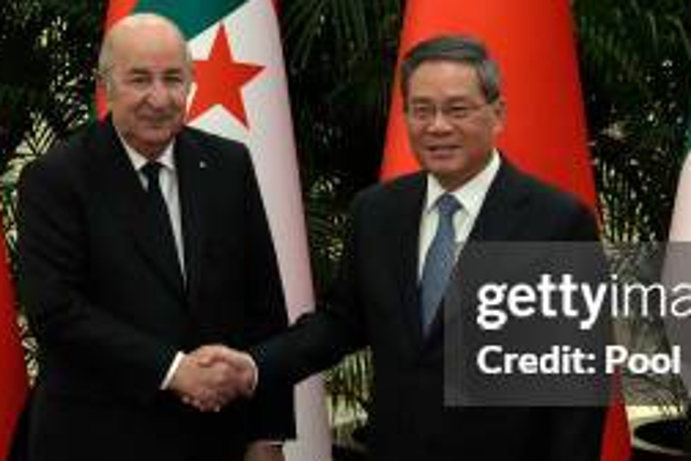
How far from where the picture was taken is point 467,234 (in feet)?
11.5

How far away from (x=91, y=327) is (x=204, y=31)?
1.22m

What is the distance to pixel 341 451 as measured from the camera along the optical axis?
17.5ft

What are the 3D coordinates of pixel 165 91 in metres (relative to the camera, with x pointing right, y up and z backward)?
(-0.30, 0.23, -3.61)

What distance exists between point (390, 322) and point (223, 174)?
46 cm

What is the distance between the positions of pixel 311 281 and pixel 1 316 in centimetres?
70

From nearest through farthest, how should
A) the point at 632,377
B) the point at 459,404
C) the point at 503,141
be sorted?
the point at 459,404, the point at 503,141, the point at 632,377

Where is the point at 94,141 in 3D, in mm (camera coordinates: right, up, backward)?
(-436, 155, -3720)

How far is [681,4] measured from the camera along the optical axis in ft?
17.6

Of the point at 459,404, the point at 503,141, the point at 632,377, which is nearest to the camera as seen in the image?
the point at 459,404

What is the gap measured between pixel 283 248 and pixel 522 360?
1349mm

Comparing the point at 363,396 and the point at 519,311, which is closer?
the point at 519,311

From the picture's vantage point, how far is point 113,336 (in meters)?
3.58

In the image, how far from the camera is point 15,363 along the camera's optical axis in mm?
4681

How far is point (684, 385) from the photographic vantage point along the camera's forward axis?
198 inches

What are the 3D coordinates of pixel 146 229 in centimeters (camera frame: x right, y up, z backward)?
(-34, 0, -370)

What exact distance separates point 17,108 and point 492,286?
2.17 meters

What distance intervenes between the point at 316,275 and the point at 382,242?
1639 millimetres

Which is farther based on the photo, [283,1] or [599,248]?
[283,1]

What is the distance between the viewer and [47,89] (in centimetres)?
537

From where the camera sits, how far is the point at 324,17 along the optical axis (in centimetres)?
521

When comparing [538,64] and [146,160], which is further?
[538,64]

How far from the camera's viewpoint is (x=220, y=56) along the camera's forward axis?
4651 millimetres
